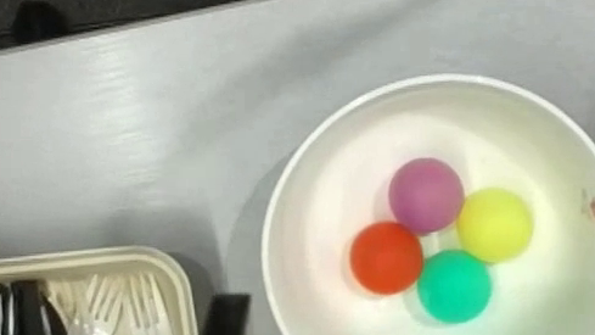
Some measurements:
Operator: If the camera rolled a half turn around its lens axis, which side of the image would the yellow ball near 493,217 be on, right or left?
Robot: Left
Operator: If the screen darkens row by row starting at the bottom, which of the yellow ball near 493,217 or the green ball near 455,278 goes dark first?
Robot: The green ball
